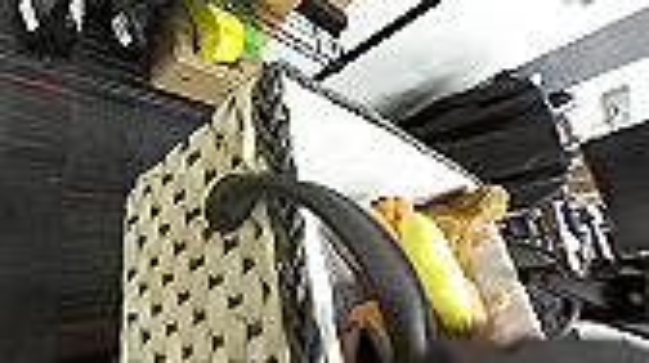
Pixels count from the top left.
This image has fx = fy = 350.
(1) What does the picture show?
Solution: A close, tilted view of a lined woven basket with colourful soft-looking items inside, in a cluttered room.
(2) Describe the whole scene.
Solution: A cream and black woven basket with a white lining stands in a room with a dark floor, holding soft-looking items in yellow, orange and tan. A curved black object crosses in front of it. Behind it are a cardboard box with yellow and green items, a large black draped shape and some clutter.
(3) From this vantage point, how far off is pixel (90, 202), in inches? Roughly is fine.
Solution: 32
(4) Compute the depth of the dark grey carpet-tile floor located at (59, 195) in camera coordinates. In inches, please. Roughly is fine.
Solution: 30
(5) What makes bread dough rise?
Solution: Yeast
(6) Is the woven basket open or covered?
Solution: Open at the top
